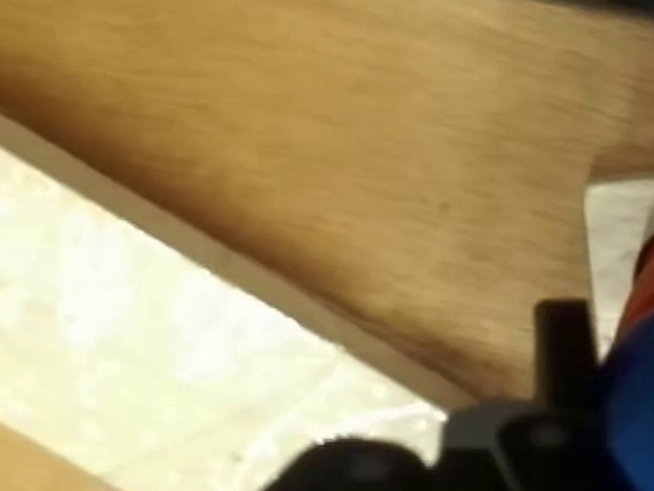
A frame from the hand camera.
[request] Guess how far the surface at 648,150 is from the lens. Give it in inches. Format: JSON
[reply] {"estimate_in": 8.8}
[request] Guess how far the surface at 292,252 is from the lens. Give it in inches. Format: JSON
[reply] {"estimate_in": 10.0}
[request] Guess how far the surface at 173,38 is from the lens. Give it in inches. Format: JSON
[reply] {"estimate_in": 9.9}
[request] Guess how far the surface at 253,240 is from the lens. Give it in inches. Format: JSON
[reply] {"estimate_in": 10.1}
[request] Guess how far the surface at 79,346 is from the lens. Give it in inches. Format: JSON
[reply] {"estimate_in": 9.6}
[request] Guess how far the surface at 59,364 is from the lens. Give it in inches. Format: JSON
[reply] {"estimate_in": 9.7}
